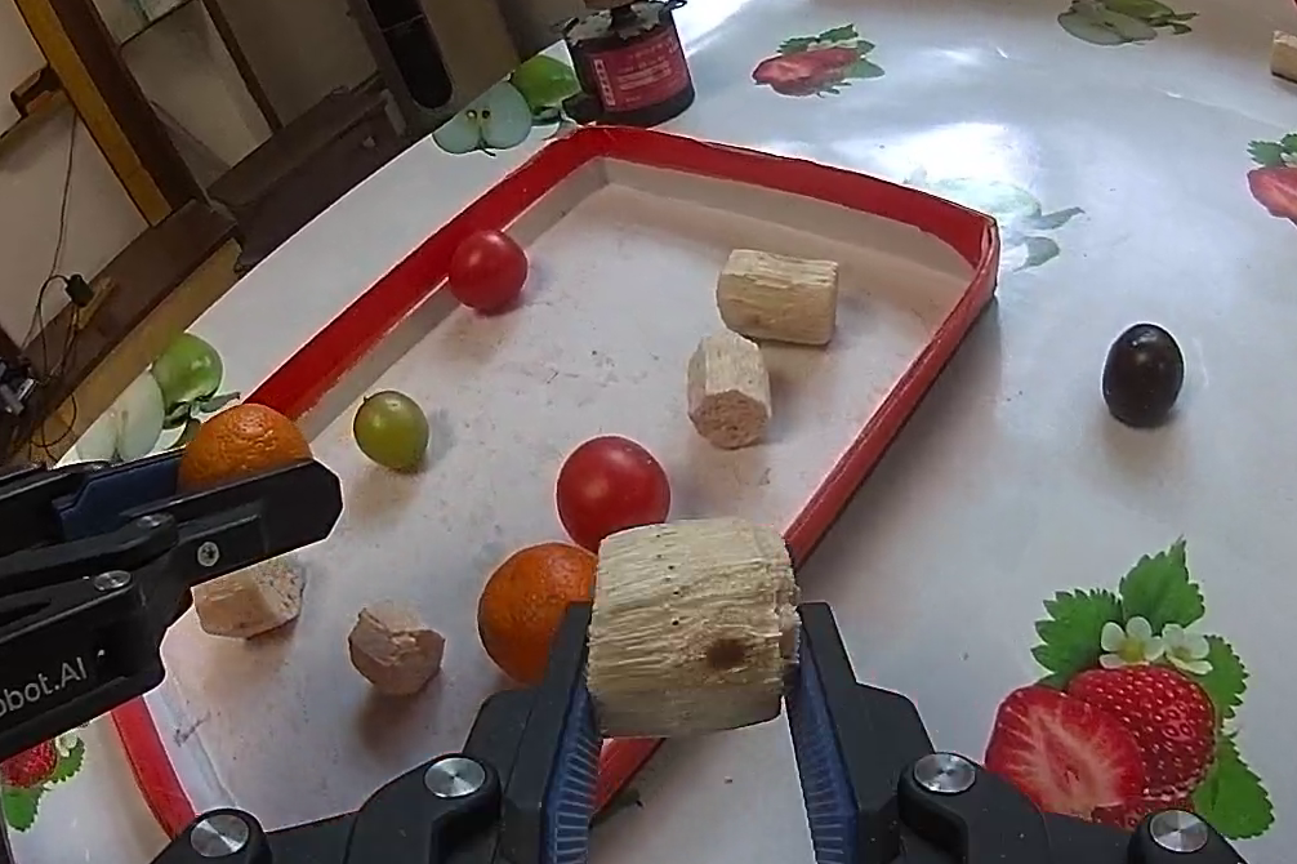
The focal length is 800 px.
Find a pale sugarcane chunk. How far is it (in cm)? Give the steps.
Pixel: (695, 624)
Edge pixels: (589, 627), (797, 627)
Size in pixels = 797 - 589 = 208 px
Physical size: about 2.8 cm
Distance from the camera = focal length * physical size / size in pixels = 800 * 2.8 / 208 = 10.8 cm
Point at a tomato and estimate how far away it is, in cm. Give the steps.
Pixel: (609, 485)
Edge pixels: (557, 511), (660, 465)
Size in pixels = sqrt((660 - 557)^2 + (511 - 465)^2) = 113 px
Physical size: about 3.1 cm
Distance from the camera = focal length * physical size / size in pixels = 800 * 3.1 / 113 = 21.9 cm
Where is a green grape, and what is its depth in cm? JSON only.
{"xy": [387, 421], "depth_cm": 25.8}
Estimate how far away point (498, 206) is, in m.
0.332
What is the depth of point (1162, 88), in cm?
32.4
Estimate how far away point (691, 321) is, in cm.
28.1
